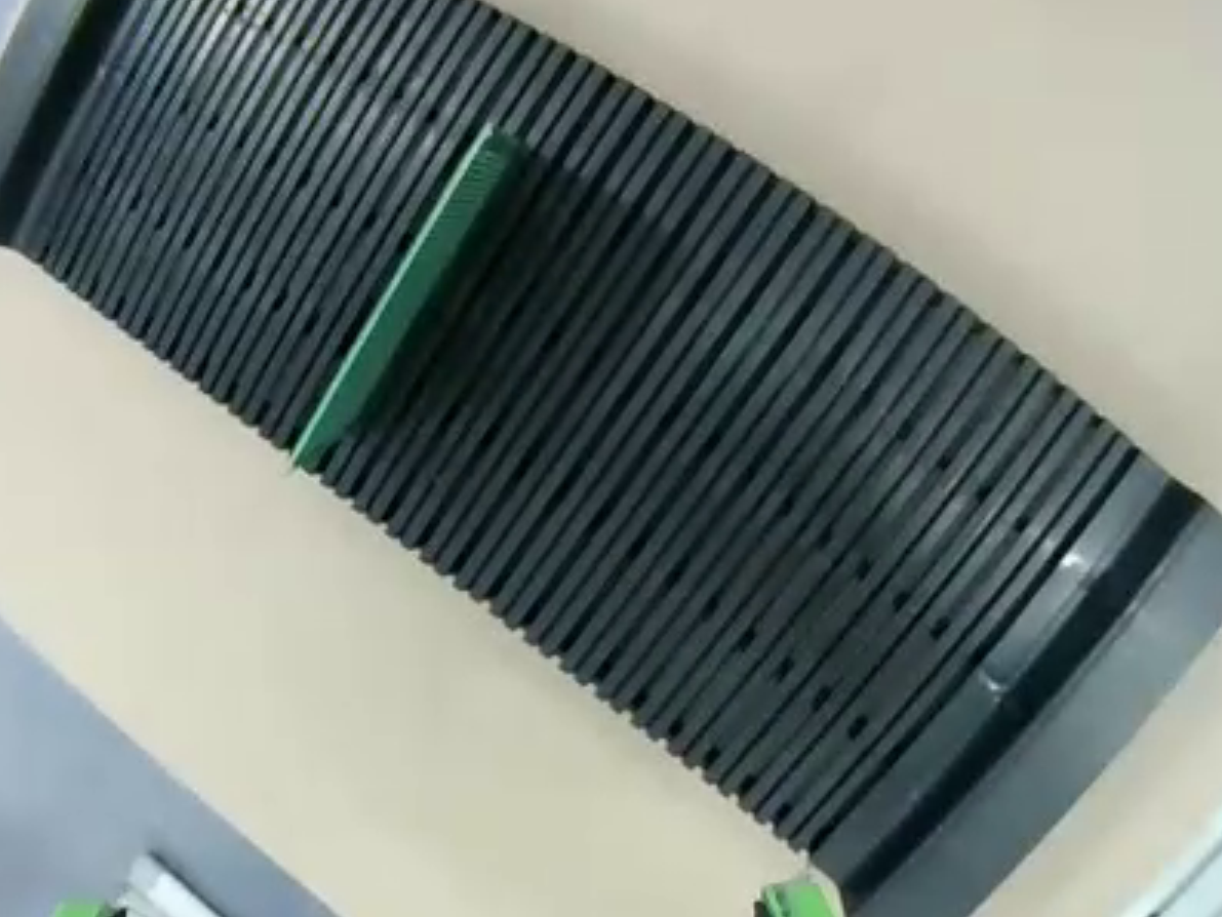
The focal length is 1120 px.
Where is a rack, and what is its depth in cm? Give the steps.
Pixel: (697, 438)
Edge pixels: (419, 556), (738, 149)
Size in the image = sqrt((738 - 419)^2 + (556 - 149)^2) = 517 px
Actual size: about 17.9 cm
Depth = focal length * actual size / size in the image = 1120 * 17.9 / 517 = 38.8 cm
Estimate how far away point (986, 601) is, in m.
0.326
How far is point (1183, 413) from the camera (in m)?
0.310
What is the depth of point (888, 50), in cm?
32.2
